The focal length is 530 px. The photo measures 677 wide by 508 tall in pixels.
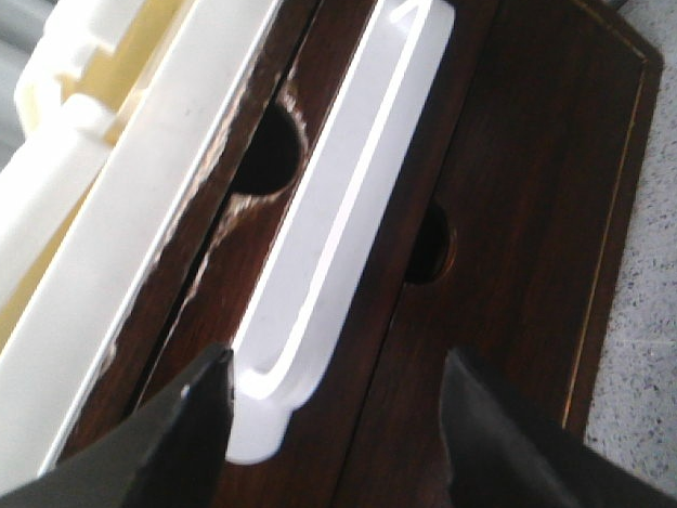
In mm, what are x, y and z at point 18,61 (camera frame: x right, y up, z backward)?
(-376, 227, -625)

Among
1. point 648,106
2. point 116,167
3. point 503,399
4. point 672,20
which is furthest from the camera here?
point 672,20

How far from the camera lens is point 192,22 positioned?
204 millimetres

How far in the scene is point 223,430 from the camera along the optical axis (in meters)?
0.108

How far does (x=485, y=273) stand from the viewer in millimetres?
234

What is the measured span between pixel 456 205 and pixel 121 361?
14.3 cm

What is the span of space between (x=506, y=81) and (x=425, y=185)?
0.071m

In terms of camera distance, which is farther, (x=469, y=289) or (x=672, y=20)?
(x=672, y=20)

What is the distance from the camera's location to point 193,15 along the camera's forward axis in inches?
8.04

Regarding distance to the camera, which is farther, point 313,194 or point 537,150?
point 537,150

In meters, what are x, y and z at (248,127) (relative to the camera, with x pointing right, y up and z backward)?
(-0.034, 0.047, -0.198)

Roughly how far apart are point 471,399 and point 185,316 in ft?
0.373

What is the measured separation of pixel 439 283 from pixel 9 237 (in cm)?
15.5

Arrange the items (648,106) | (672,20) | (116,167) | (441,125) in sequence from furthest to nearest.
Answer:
1. (672,20)
2. (648,106)
3. (441,125)
4. (116,167)

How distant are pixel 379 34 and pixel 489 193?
8.5 cm

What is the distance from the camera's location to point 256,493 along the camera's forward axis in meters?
0.188

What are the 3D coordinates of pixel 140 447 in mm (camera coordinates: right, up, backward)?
(-27, -26, -74)

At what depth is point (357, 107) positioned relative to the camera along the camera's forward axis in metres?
0.192

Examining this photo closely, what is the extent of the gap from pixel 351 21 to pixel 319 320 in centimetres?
13.4

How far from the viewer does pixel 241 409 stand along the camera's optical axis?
7.13 inches

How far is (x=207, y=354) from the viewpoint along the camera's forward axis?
0.104 meters

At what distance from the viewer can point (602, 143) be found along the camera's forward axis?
0.277 m

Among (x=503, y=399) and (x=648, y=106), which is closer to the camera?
(x=503, y=399)
